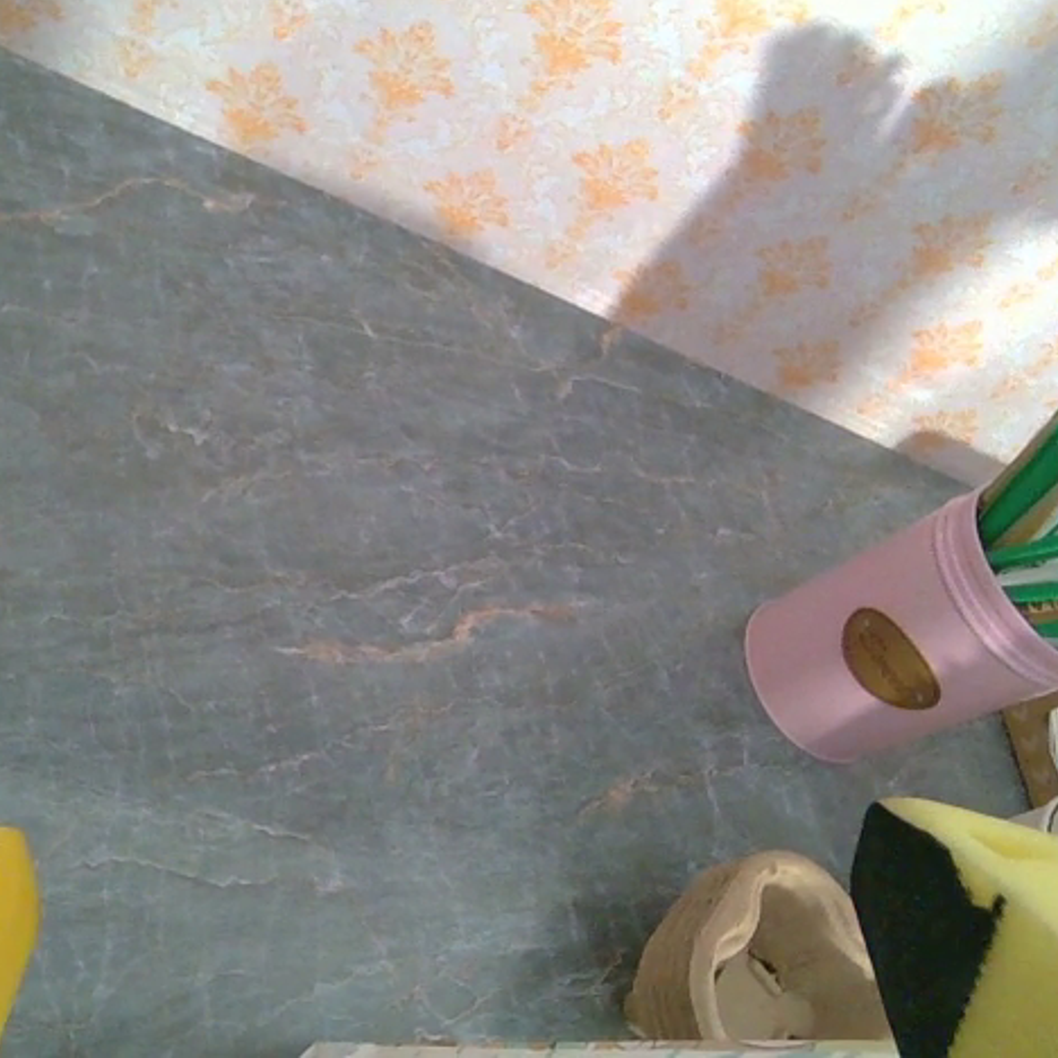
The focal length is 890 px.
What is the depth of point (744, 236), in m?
0.575
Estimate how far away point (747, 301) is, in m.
0.618
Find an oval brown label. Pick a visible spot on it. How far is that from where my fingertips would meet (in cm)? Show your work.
Where the fingertips would meet: pixel (441, 847), depth ≈ 9.4 cm
Oval brown label: pixel (889, 668), depth ≈ 45.2 cm
Ahead = object depth - fingertip depth = 45.2 - 9.4 = 35.8 cm
Right of the fingertips ≈ 23.4 cm
Down from the fingertips ≈ 4.2 cm
Total distance = √(ahead² + right² + down²) = √(35.8² + 23.4² + 4.2²) = 43.0 cm
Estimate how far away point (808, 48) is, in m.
0.476
